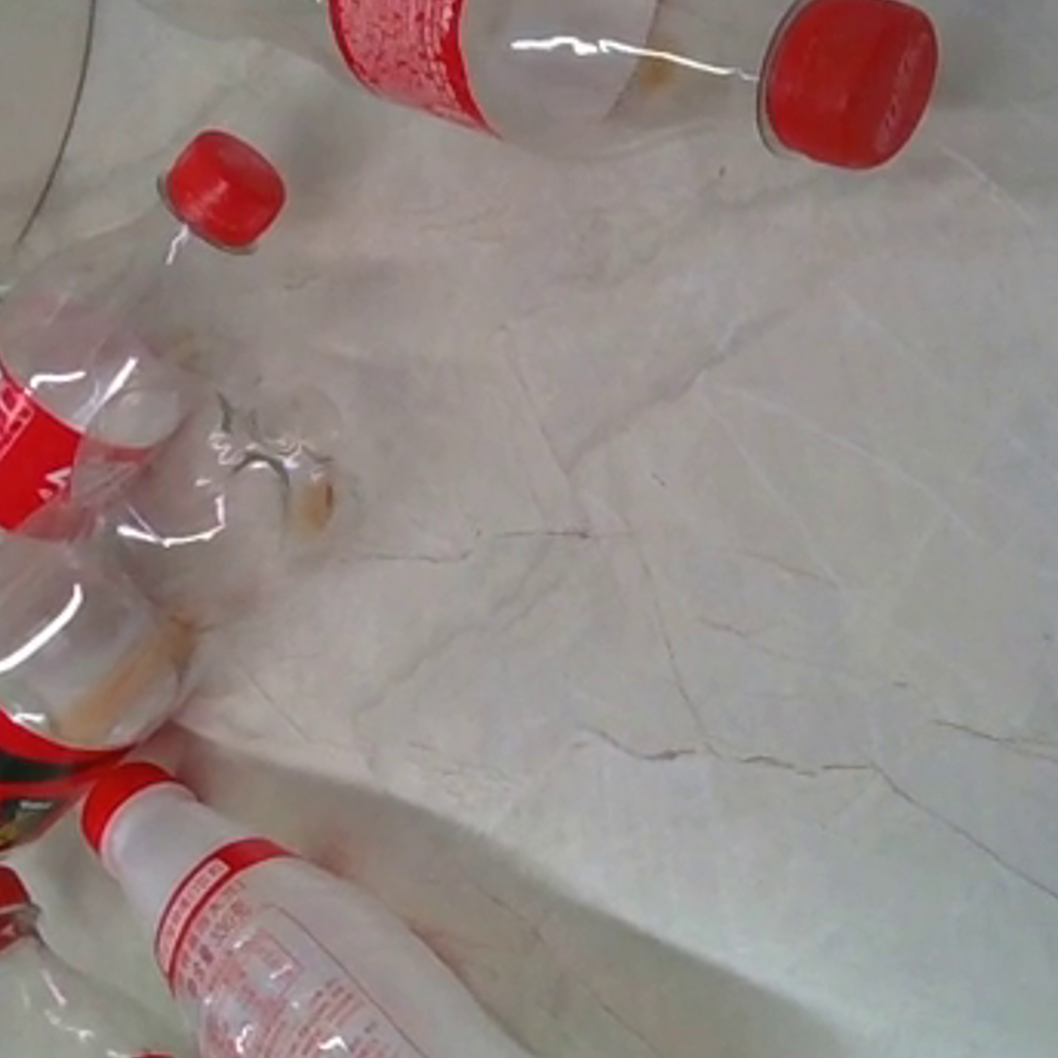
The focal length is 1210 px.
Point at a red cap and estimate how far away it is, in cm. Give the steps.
Pixel: (853, 63)
Edges: (770, 51), (927, 104)
Size in pixels = sqrt((927 - 770)**2 + (104 - 51)**2) = 166 px
Real size ~ 3.1 cm
Distance from the camera = focal length * real size / size in pixels = 1210 * 3.1 / 166 = 22.6 cm
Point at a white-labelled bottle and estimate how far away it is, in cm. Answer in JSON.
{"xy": [339, 1038], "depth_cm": 25.3}
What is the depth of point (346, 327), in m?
0.34
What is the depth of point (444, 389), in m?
0.32
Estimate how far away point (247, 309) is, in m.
0.37
